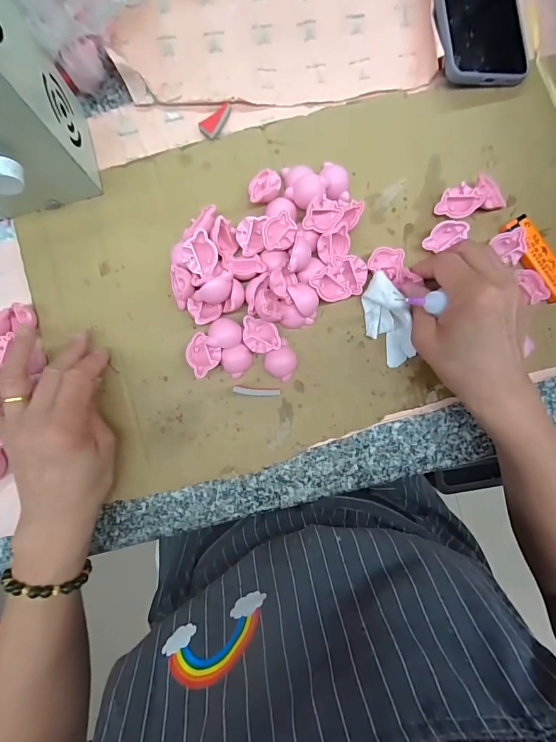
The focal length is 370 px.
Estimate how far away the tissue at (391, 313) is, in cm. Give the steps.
Edges: (380, 271), (394, 367)
Actual size ≈ 8.3 cm
Size in pixels = √((394 - 380)² + (367 - 271)²) = 97 px
Depth = focal length · actual size / size in pixels = 370 · 8.3 / 97 = 31.7 cm
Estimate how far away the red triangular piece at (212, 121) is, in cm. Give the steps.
Edges: (200, 132), (231, 108)
Actual size ≈ 3.5 cm
Size in pixels = √((231 - 200)² + (132 - 108)²) = 39 px
Depth = focal length · actual size / size in pixels = 370 · 3.5 / 39 = 33.2 cm
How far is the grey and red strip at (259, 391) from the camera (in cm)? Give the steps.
Edges: (232, 389), (280, 393)
Actual size ≈ 4.2 cm
Size in pixels = √((280 - 232)² + (393 - 389)²) = 48 px
Depth = focal length · actual size / size in pixels = 370 · 4.2 / 48 = 32.4 cm
